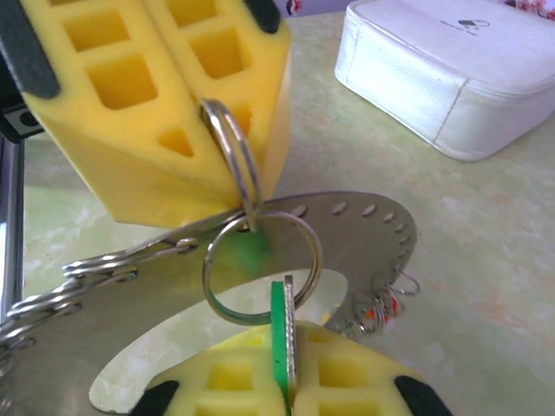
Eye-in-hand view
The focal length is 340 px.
Query: Give the depth of the spot at [319, 52] relative to the camera. Reply in plain English.
Result: Roughly 550 millimeters from the viewpoint.
Query: I want the depth gap: how far behind the spot at [129, 199] is the spot at [222, 327]? Reply in plain English.
Result: Close to 192 millimeters.
Query: Check which of the spot at [538, 370] and the spot at [458, 281] is farther from the camera. Reply in plain English.
Result: The spot at [458, 281] is the more distant one.
Query: What's the distance to the spot at [226, 101] from the camera position? Reply in plain English.
Result: Close to 61 millimeters.
Query: What's the distance from my viewpoint to the spot at [108, 263]? Reply in plain English.
Result: Somewhere near 66 millimeters.
